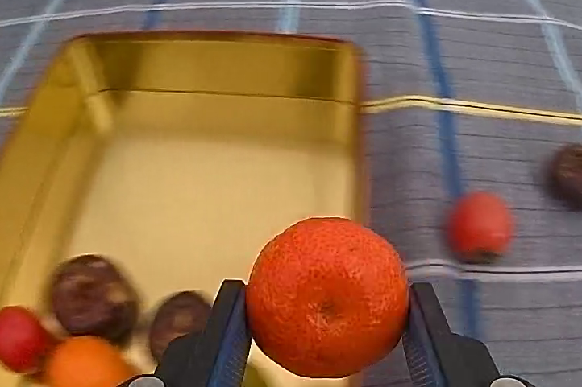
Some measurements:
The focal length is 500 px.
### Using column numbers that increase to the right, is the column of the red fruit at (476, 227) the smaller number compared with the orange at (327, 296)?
No

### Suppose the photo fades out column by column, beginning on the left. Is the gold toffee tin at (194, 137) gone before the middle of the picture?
Yes

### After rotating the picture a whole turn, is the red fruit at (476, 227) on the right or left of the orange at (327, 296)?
Right

